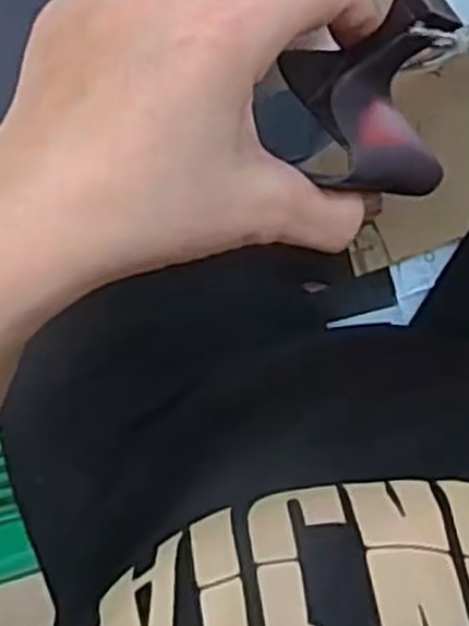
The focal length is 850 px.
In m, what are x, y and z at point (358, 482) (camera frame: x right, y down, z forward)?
(0.040, 0.054, 0.279)

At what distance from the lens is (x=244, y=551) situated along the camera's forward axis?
25.7cm

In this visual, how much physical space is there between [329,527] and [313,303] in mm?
354

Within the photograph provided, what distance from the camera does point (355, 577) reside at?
9.76 inches

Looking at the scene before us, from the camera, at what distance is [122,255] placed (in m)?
0.229

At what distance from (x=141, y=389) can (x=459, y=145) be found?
79.4cm

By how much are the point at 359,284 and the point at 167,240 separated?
406 mm

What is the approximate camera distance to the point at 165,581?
0.855ft

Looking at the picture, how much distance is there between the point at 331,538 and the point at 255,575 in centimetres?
2.5

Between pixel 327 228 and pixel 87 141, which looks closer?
pixel 87 141

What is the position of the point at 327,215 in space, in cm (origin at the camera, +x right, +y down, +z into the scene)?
(2.9, -3.0, 25.9)

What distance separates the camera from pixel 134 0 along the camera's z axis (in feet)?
0.756

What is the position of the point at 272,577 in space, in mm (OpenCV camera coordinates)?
(11, 72, 248)

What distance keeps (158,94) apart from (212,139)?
0.062ft

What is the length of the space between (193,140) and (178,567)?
12.5cm

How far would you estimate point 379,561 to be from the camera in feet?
0.827

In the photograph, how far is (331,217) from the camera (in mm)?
260

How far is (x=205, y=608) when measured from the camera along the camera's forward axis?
0.811 feet

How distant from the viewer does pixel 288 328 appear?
590 mm
